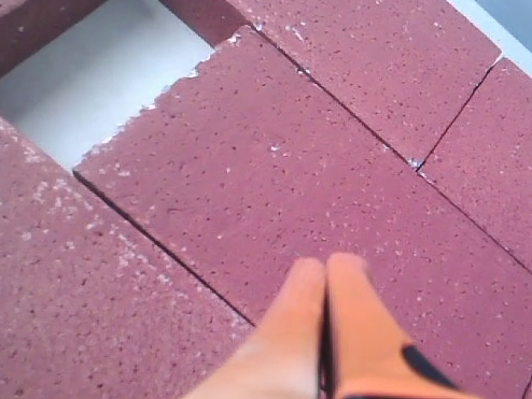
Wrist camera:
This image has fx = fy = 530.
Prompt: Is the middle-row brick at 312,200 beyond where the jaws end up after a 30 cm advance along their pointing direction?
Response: No

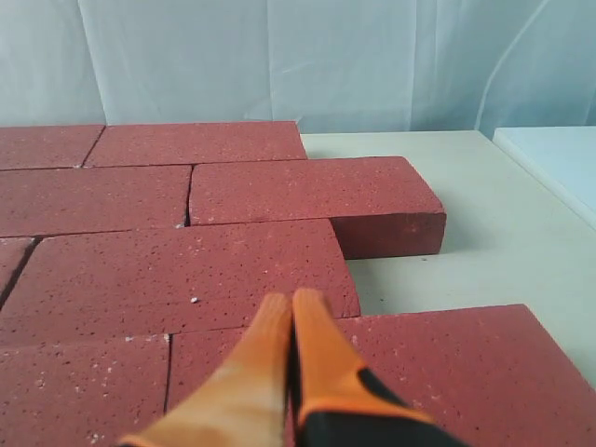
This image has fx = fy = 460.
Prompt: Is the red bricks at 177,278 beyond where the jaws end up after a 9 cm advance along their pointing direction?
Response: Yes

